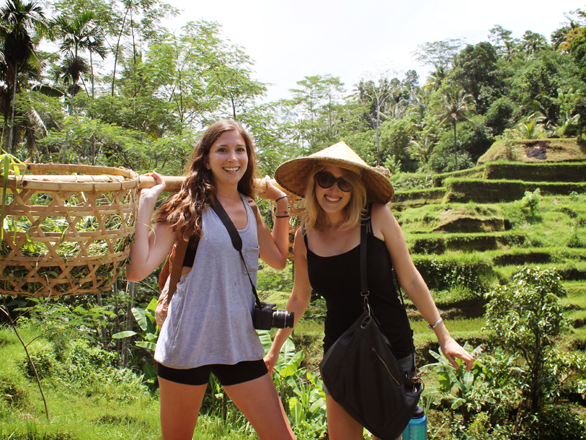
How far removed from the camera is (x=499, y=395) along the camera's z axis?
475 centimetres

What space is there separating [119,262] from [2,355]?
20.4ft

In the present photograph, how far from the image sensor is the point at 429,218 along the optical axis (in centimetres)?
1654

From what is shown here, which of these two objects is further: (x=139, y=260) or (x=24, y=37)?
(x=24, y=37)

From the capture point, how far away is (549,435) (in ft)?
15.6

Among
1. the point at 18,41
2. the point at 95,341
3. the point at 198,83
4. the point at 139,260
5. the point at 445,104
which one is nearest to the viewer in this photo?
the point at 139,260

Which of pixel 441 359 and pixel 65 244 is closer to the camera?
pixel 65 244

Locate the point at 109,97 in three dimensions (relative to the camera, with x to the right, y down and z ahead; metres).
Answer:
(-3.81, -2.54, 9.32)

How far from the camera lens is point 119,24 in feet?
39.9

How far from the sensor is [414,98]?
44018mm

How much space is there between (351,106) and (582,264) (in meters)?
9.64

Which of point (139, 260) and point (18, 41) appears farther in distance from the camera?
point (18, 41)

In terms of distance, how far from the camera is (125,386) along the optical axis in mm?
5151

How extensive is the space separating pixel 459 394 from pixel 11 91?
13.4 meters

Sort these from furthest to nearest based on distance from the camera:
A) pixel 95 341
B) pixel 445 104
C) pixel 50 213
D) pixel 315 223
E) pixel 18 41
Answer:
pixel 445 104 → pixel 18 41 → pixel 95 341 → pixel 315 223 → pixel 50 213

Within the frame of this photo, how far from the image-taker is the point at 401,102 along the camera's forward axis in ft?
142

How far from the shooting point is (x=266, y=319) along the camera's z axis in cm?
156

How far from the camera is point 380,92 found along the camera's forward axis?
925 inches

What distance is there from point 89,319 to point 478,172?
60.4 ft

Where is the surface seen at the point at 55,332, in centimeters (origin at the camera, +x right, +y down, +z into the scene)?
(-299, 142, 559)

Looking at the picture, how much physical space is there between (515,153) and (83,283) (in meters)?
22.5

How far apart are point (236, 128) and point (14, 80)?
1275cm

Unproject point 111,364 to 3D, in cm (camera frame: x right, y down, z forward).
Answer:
(-253, 201, 622)
